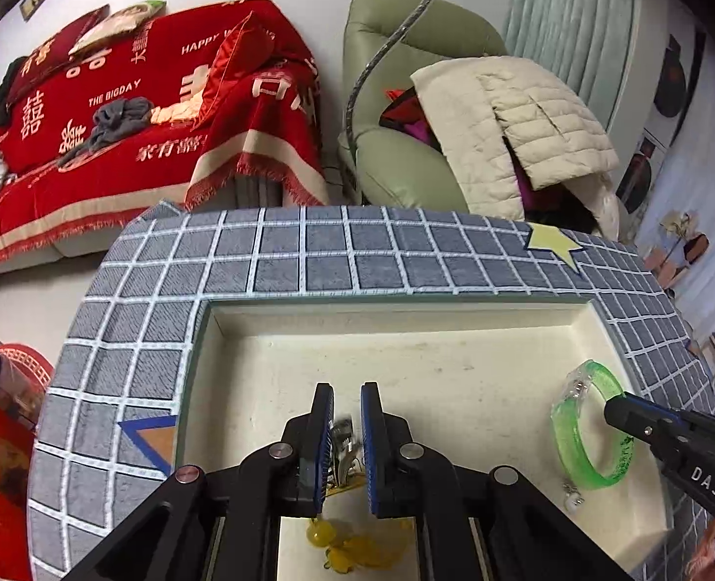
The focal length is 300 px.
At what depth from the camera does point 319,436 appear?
0.275 ft

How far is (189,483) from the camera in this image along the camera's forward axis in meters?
0.06

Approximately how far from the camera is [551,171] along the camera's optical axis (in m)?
0.45

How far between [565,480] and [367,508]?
0.424 ft

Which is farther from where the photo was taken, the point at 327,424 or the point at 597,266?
the point at 597,266

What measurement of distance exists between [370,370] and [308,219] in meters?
0.16

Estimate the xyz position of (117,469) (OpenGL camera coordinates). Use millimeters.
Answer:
(-136, -98, -108)

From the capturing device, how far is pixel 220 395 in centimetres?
14.9

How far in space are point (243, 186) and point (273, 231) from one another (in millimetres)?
605

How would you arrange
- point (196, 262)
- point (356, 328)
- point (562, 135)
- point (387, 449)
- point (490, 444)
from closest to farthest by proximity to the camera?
1. point (387, 449)
2. point (490, 444)
3. point (356, 328)
4. point (196, 262)
5. point (562, 135)

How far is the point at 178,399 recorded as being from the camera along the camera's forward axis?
0.484ft

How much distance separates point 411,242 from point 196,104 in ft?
3.62

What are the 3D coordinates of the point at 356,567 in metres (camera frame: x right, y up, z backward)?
(0.001, -0.128, -0.097)

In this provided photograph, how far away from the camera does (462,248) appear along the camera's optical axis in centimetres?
27.7

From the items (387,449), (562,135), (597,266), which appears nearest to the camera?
(387,449)

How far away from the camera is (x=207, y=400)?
137mm

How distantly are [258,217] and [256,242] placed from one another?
39mm

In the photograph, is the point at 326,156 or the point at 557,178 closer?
the point at 557,178

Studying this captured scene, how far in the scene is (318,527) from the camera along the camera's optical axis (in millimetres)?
105

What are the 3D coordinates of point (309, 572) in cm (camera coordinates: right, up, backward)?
(-2.1, -13.0, -9.4)

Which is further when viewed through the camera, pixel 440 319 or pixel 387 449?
pixel 440 319

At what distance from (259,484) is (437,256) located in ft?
0.78

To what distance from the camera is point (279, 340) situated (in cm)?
18.3
